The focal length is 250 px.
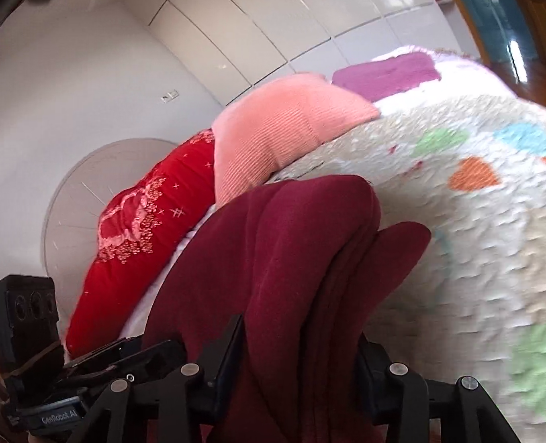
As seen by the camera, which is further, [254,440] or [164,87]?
[164,87]

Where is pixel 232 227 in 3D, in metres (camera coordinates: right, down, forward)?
(-0.028, 0.004, 0.172)

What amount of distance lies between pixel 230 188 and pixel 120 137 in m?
1.548

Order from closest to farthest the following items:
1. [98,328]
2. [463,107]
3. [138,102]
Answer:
[463,107] < [98,328] < [138,102]

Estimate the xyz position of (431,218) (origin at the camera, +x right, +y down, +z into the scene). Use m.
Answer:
(0.155, -0.009, 0.209)

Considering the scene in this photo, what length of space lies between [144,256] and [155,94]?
1.823 meters

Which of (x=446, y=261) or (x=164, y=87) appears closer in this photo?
(x=446, y=261)

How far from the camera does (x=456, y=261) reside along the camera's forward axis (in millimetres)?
163

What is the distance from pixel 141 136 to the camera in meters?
1.647

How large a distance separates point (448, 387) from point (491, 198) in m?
0.205

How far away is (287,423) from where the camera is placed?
0.235 feet

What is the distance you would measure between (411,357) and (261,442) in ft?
0.425

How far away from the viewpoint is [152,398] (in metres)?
0.057

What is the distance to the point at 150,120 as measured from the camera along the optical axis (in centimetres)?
172.2

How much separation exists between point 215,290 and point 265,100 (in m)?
0.495

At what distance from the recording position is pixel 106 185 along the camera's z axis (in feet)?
4.596

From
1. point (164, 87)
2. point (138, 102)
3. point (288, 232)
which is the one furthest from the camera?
point (164, 87)

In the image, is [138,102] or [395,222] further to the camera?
[138,102]

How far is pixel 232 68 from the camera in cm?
192.8

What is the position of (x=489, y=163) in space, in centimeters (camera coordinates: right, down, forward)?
(23.4, -7.7, 19.0)

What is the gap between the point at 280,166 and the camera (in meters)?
0.540

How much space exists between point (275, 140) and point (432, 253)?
1.279 feet

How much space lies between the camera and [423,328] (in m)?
0.147
